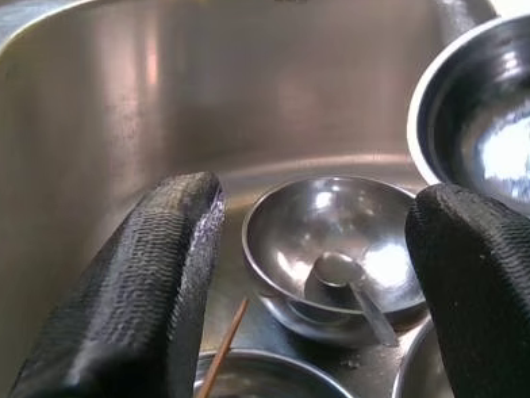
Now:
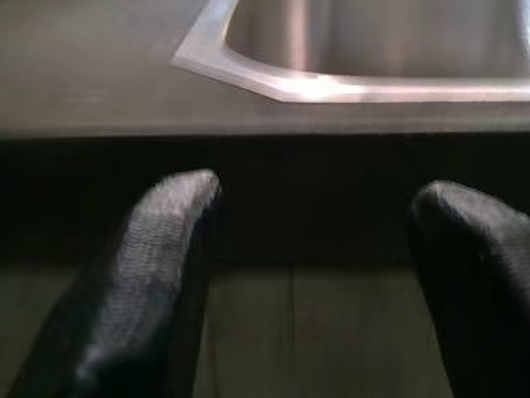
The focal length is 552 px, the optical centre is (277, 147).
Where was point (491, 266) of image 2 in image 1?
on the gripper
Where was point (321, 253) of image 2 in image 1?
out of view
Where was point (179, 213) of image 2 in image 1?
on the gripper
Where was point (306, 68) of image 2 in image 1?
[146, 147]
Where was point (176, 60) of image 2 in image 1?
out of view
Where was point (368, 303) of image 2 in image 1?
out of view
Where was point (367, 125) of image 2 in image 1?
out of view
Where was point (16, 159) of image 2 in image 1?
out of view
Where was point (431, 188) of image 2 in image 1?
on the gripper
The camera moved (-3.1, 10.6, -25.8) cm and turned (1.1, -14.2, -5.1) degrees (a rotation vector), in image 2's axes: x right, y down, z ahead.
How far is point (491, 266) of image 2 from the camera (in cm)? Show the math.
Match in image 1: it moves with the camera, so can't triangulate
Depth: about 7.0 cm
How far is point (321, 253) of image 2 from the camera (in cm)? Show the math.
Match in image 1: out of view, so can't triangulate
Depth: about 27.7 cm
